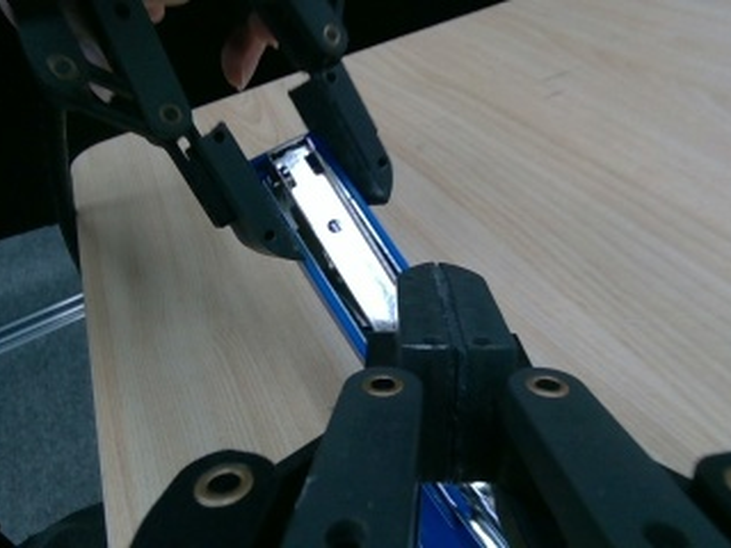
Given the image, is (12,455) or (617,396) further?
(12,455)

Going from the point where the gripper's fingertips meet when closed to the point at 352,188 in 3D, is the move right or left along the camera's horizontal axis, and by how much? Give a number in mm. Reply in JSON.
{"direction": "left", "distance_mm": 19}

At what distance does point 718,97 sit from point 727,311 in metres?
0.173

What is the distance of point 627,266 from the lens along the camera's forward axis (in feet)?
0.663

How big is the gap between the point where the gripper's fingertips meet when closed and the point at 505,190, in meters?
0.160

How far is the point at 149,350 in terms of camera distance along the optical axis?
21.8 cm

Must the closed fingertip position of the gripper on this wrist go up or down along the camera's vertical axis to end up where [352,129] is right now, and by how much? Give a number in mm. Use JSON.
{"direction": "up", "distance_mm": 48}

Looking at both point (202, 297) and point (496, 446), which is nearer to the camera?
point (496, 446)

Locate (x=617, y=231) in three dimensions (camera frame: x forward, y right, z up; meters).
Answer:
(0.217, 0.114, 0.019)

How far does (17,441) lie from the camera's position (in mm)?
984

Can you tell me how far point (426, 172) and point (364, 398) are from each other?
22.5cm

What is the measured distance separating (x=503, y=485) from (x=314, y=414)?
4.52 inches

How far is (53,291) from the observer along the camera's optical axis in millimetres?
1291

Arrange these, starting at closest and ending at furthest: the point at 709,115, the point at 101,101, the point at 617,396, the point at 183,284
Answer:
the point at 101,101 < the point at 617,396 < the point at 183,284 < the point at 709,115

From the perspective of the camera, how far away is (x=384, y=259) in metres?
0.141

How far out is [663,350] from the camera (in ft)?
0.563

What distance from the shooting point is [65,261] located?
4.517ft

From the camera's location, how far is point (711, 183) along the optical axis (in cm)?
22.9

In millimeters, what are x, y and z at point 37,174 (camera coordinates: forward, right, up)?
(1206, -769, 234)

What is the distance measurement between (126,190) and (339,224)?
23.0cm

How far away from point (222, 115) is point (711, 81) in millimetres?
329

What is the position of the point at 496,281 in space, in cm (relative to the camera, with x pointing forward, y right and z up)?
(21.0, 5.6, -0.3)

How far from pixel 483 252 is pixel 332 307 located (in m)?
0.108

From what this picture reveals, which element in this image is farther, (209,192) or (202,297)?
(202,297)

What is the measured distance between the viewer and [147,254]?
10.49 inches

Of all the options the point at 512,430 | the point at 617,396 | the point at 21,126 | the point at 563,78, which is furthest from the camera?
the point at 21,126

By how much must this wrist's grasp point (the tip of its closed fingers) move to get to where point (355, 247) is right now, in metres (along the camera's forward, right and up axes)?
(0.029, -0.018, 0.014)
